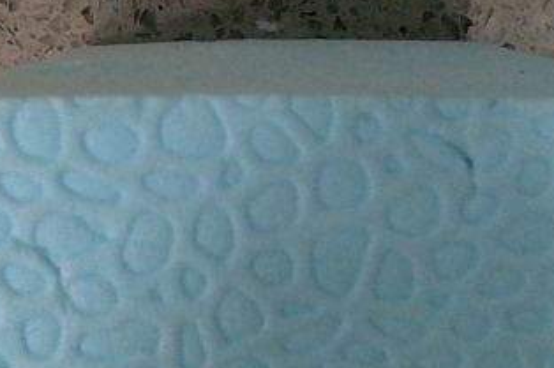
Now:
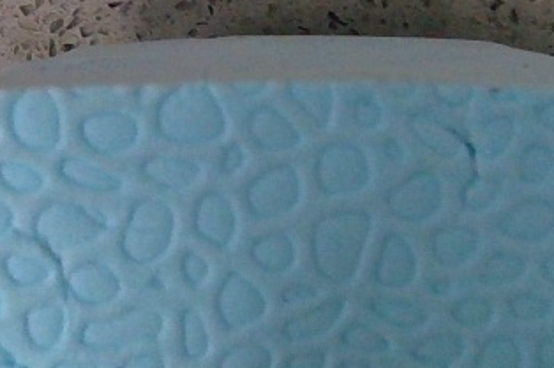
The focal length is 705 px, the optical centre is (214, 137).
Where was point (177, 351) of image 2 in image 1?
moved
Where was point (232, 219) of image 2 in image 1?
moved
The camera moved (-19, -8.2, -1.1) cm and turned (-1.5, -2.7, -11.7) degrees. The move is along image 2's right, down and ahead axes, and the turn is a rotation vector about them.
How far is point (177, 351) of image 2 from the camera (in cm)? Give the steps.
Match in image 1: it moved, so can't triangulate
Depth ≈ 5.4 cm
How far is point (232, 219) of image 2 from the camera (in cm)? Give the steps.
Match in image 1: it moved, so can't triangulate
Depth ≈ 5.2 cm
